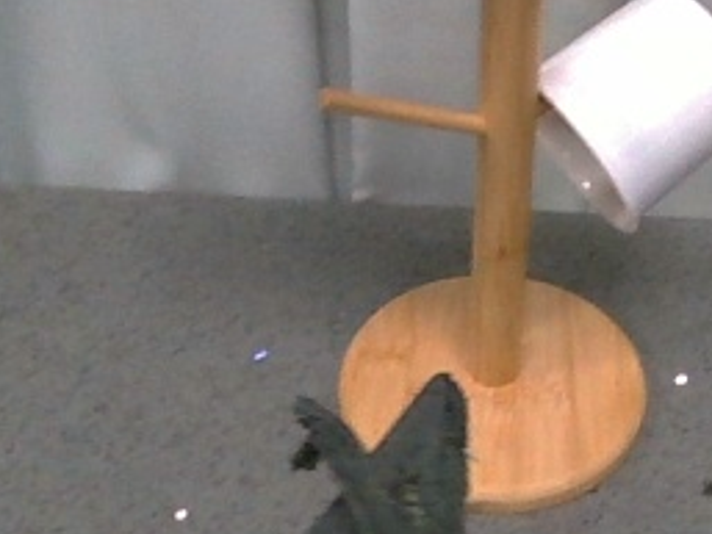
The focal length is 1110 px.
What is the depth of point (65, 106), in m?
0.566
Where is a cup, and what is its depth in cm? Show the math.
Pixel: (649, 95)
Edges: (582, 36), (702, 163)
Span in the image = √((702 − 582)² + (163 − 36)²) = 175 px
Actual span ≈ 6.3 cm
Depth = focal length × actual span / span in the image = 1110 × 6.3 / 175 = 40.0 cm
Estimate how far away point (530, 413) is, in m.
0.452
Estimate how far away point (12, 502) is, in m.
0.416
